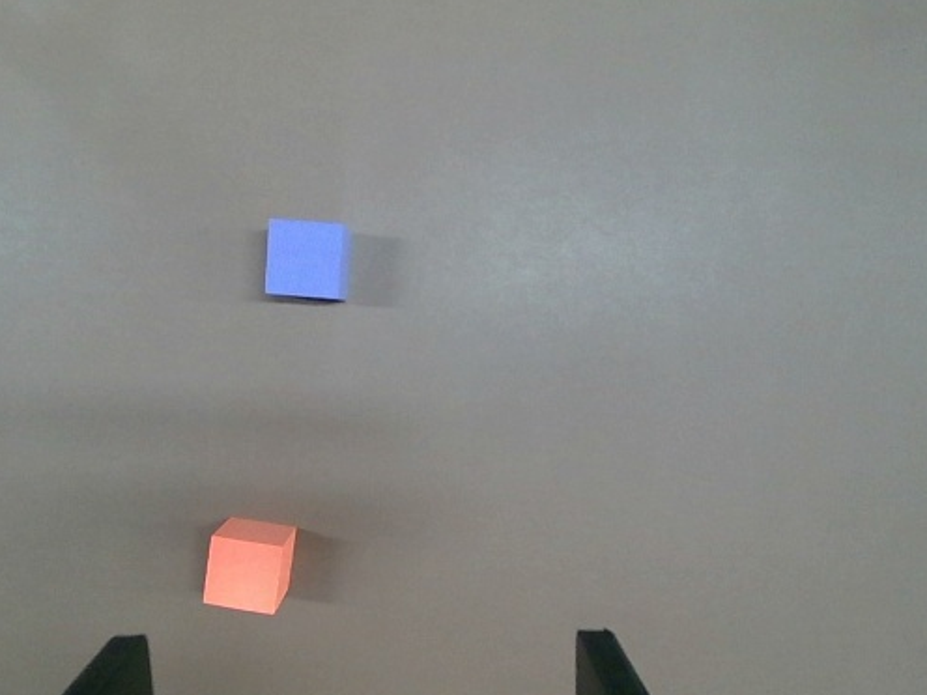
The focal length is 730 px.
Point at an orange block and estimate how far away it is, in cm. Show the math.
Pixel: (251, 552)
Edge pixels: (242, 608), (255, 521)
Apparent size = √((255 - 242)² + (608 - 521)²) = 88 px
True size ≈ 7.5 cm
Depth = focal length · true size / apparent size = 730 · 7.5 / 88 = 62.2 cm
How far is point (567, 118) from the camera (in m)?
0.614
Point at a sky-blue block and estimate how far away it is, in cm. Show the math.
Pixel: (305, 249)
Edge pixels: (268, 256), (348, 262)
Apparent size = √((348 - 268)² + (262 - 256)²) = 80 px
True size ≈ 6.5 cm
Depth = focal length · true size / apparent size = 730 · 6.5 / 80 = 59.3 cm
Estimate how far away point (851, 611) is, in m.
0.650
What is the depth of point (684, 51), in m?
0.604
